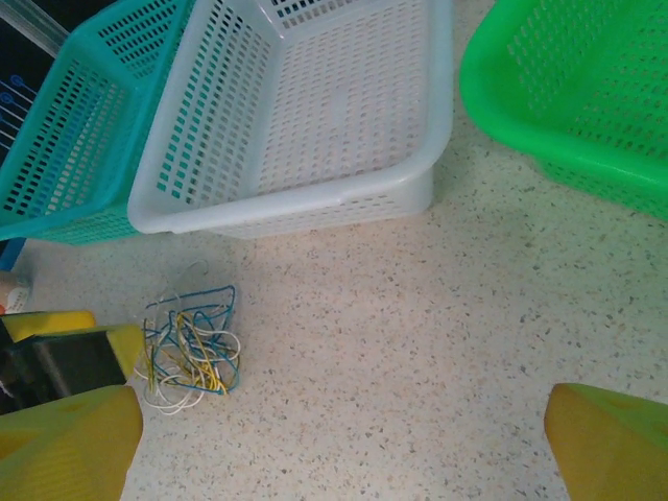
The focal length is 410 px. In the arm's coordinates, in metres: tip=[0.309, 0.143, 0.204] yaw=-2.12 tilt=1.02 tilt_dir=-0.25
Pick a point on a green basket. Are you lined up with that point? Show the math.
Green basket: at (585, 94)
Where the gripper would land, going straight down: (480, 446)
Error right in the image ≈ 0.112 m
Error up in the image ≈ 0.222 m
Image right, in the arm's axes = (cos(yaw), sin(yaw)) = (cos(-2.12), sin(-2.12)) = (-0.522, -0.853)
Image up, in the arm's axes = (-sin(yaw), cos(yaw)) = (0.853, -0.522)
Move = error right × image right + error up × image up = 0.112 × (-0.522, -0.853) + 0.222 × (0.853, -0.522) = (0.131, -0.211) m
Target = tip + move = (0.309, 0.143) + (0.131, -0.211) = (0.440, -0.068) m
Distance to move = √(0.131² + (-0.211)²) = 0.248 m
Lined up (within 0.02 m)? 0.248 ≥ 0.02, so no
